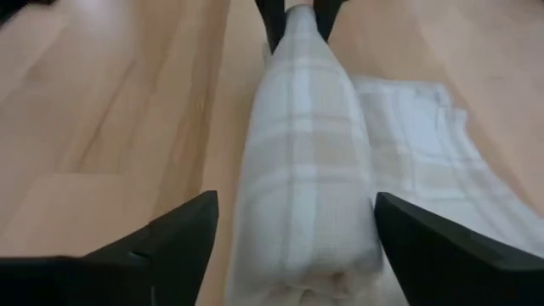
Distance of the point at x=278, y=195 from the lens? The point at x=278, y=195 sits about 10.7 centimeters away.
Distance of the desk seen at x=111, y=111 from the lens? The desk seen at x=111, y=111 sits about 19.4 centimeters away.
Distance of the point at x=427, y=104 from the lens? The point at x=427, y=104 sits about 24.0 centimeters away.
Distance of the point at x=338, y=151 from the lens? The point at x=338, y=151 sits about 11.8 centimeters away.
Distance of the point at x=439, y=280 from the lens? The point at x=439, y=280 sits about 7.2 centimeters away.
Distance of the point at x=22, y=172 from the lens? The point at x=22, y=172 sits about 15.8 centimeters away.
